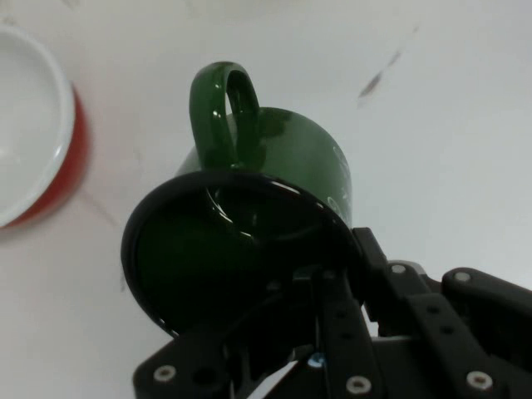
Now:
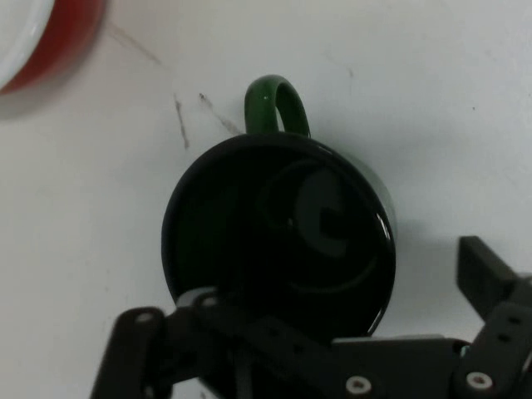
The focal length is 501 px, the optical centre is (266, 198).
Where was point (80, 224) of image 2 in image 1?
[12, 345]
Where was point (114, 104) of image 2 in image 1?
[70, 250]
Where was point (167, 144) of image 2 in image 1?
[106, 289]
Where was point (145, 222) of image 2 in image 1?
[71, 352]
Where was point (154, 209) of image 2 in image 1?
[81, 342]
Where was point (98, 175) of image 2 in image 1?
[40, 305]
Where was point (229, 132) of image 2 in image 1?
hidden
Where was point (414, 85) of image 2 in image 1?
hidden
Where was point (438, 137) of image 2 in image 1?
hidden
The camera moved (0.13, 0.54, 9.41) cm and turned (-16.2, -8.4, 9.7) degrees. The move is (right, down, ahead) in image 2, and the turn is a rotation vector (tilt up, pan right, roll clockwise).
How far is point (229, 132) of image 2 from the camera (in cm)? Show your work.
Match in image 1: hidden, so can't triangulate
Depth by eye ≈ 28.8 cm
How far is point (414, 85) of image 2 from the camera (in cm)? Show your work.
Match in image 1: hidden, so can't triangulate
Depth by eye ≈ 25.4 cm
